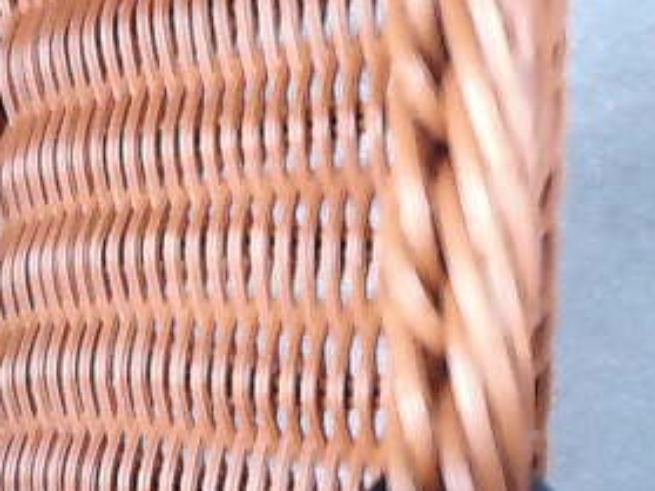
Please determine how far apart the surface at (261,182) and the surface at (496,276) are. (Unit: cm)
10.4 cm
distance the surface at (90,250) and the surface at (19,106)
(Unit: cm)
4.3 cm
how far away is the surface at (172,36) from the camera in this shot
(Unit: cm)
20.8 cm
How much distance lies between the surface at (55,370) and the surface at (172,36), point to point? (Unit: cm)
7.0 cm
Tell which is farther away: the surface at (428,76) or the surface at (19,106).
the surface at (19,106)
